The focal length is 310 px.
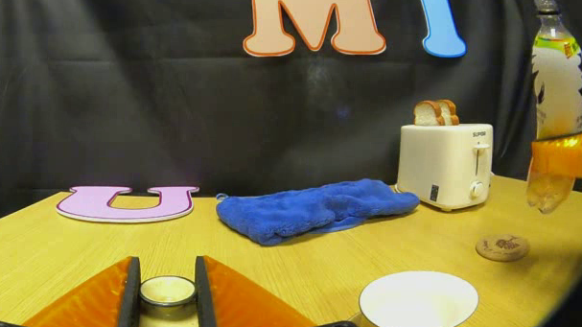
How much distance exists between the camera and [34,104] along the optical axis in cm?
48.6

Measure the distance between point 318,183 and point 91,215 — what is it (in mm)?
490

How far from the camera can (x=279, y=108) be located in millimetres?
670

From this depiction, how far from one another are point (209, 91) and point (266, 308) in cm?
59.4

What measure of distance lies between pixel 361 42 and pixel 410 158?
31.3 cm

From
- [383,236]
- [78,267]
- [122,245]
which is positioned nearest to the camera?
[78,267]

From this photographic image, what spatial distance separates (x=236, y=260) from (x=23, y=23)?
718mm

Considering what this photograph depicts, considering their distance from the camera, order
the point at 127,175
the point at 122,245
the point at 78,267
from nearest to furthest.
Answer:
1. the point at 78,267
2. the point at 122,245
3. the point at 127,175

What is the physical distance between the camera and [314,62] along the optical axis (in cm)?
65.7

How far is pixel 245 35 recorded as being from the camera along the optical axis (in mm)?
609

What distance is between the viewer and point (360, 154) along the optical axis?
2.369 feet

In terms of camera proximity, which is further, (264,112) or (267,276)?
(264,112)

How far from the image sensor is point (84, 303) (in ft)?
0.298

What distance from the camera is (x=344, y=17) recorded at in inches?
25.49

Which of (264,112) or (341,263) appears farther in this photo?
(264,112)

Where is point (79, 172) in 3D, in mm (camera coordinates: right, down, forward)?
(-473, 36, 577)

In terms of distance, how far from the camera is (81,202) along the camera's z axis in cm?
47.0

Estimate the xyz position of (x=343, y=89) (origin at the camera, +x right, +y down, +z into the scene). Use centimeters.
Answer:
(12.8, -18.2, 68.3)

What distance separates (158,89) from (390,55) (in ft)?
1.847

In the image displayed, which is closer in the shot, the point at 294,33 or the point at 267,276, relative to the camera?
the point at 267,276

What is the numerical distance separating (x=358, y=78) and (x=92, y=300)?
0.695 meters

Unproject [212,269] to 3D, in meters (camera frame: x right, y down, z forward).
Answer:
(-0.036, 0.063, 0.147)

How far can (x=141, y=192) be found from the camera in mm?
649
